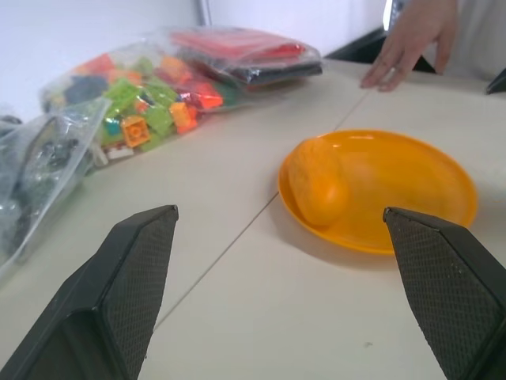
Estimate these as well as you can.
width of the fruit? Roughly is fine. Tell me briefly. The breadth of the fruit is about 0.05 m.
Give the depth of the fruit relative to the camera. Roughly is fine. Tell me briefly. The fruit appears at a camera distance of 0.29 m.
